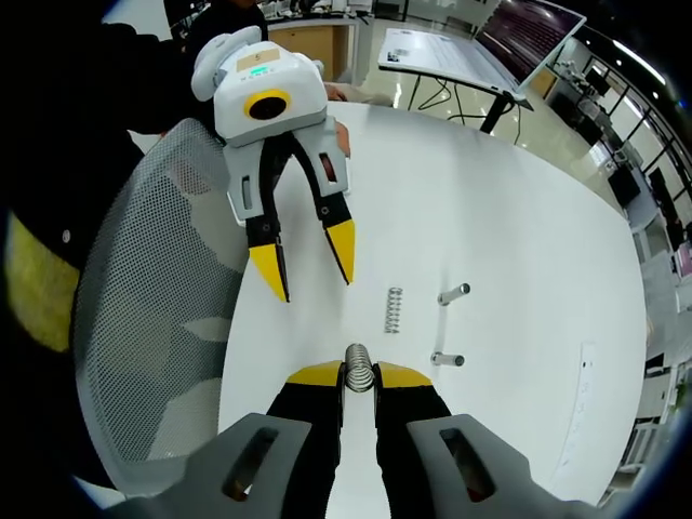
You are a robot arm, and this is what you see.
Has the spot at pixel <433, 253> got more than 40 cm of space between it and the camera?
no
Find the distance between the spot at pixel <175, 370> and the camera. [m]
I'd say 0.189 m.
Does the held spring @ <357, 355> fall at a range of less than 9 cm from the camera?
no
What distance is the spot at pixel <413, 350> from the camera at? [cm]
Somewhere near 24.4 cm.
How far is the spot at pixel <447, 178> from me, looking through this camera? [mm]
Its depth is about 336 mm.
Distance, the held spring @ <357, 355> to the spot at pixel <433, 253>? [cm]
That's roughly 19.8 cm.
